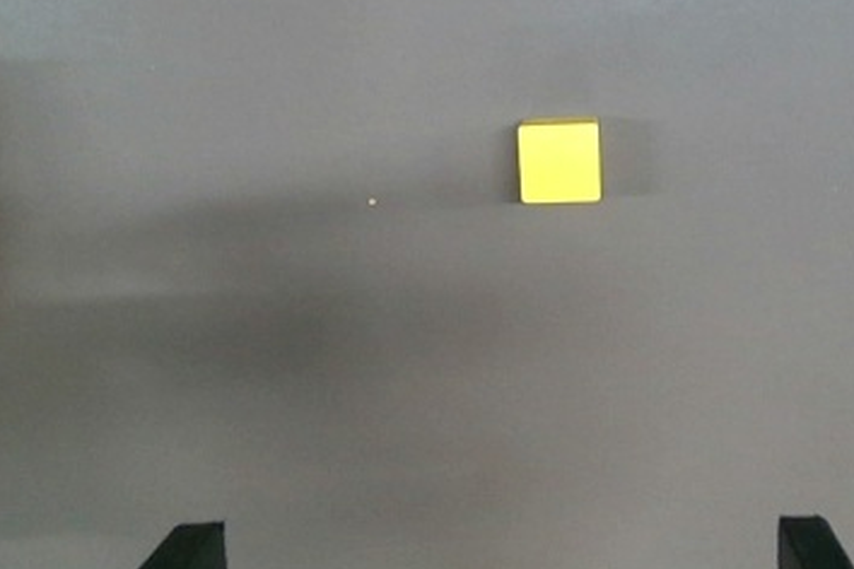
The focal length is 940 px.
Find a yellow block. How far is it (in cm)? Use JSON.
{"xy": [556, 150], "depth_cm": 57.6}
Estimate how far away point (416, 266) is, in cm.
64.4
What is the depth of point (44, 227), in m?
0.648
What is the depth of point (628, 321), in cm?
64.6
